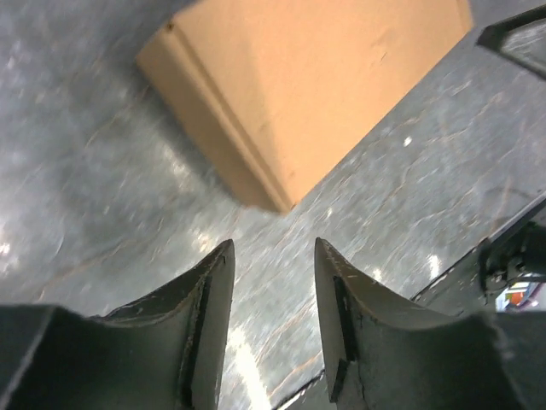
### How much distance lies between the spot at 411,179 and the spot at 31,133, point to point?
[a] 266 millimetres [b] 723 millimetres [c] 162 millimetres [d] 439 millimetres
[a] 266 millimetres

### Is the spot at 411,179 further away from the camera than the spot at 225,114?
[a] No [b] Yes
[b] Yes

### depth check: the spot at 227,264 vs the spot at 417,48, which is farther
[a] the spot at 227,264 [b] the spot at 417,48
[b] the spot at 417,48

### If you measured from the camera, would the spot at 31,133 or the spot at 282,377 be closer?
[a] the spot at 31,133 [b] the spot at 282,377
[a] the spot at 31,133

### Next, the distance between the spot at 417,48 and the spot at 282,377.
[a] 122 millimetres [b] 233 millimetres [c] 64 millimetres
[b] 233 millimetres

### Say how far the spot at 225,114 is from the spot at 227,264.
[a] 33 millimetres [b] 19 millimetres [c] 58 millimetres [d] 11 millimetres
[c] 58 millimetres

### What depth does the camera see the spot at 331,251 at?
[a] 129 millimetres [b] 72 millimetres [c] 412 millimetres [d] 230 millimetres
[a] 129 millimetres

